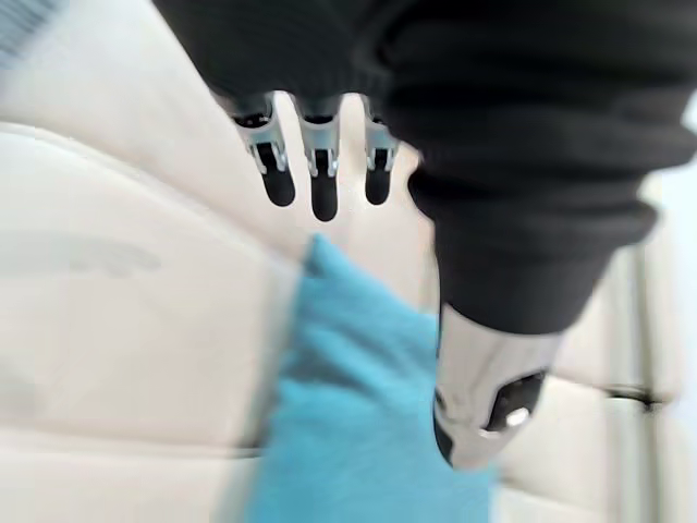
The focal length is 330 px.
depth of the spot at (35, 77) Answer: Roughly 236 mm.
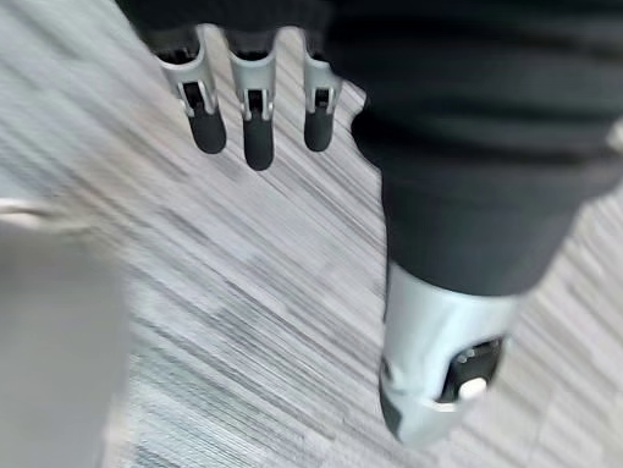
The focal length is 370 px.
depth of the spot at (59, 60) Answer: Roughly 499 mm.
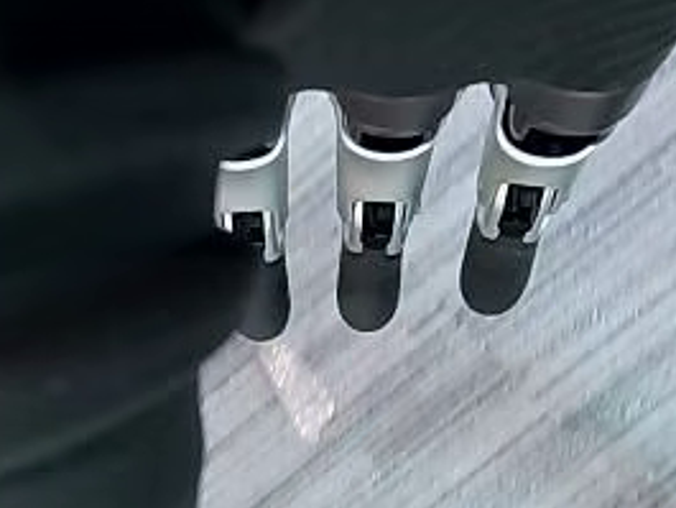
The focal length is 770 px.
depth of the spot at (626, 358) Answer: Roughly 580 mm.
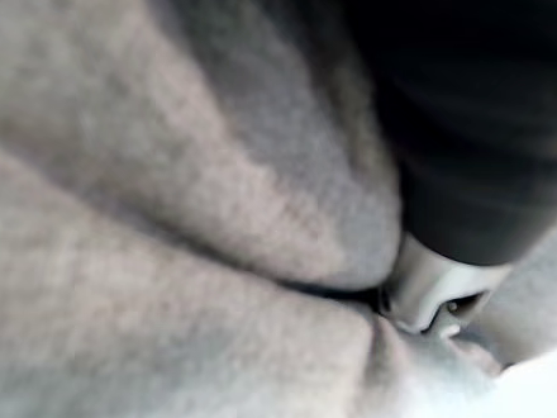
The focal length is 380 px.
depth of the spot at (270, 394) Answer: Roughly 63 mm.
